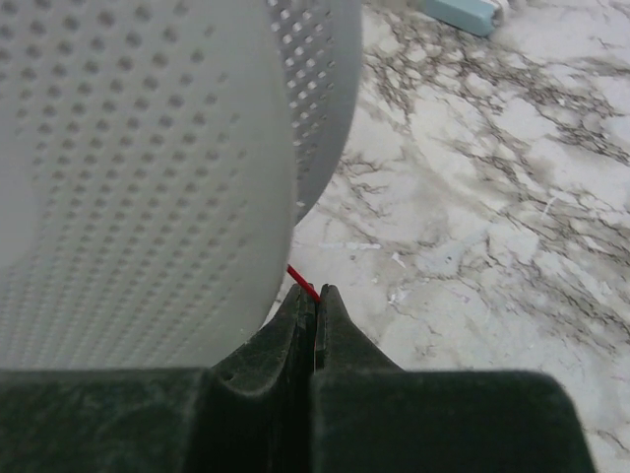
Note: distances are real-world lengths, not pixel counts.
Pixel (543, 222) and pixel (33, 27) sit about 0.361 m from each other.
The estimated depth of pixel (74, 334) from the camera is 0.127 m.
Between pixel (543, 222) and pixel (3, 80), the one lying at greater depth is pixel (543, 222).
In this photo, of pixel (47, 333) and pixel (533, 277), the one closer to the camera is pixel (47, 333).
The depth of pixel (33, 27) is 0.071 m.
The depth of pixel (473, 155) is 0.398 m.
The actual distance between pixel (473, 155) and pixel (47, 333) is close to 0.369 m.
